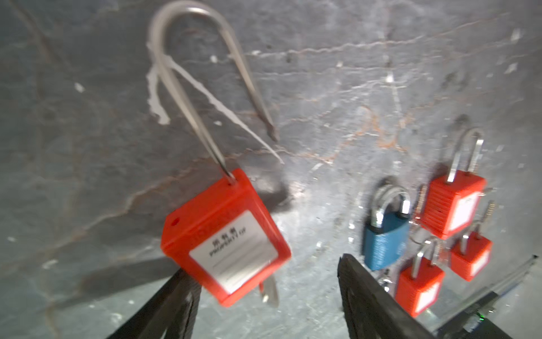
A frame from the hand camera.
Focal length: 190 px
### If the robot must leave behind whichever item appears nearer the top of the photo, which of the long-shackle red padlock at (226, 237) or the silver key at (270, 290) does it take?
the silver key

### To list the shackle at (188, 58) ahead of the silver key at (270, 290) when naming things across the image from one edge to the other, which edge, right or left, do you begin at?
left

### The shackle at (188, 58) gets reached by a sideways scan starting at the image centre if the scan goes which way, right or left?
left

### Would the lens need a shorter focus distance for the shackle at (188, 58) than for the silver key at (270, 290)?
yes

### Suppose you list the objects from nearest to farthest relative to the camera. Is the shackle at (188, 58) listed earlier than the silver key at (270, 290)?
yes

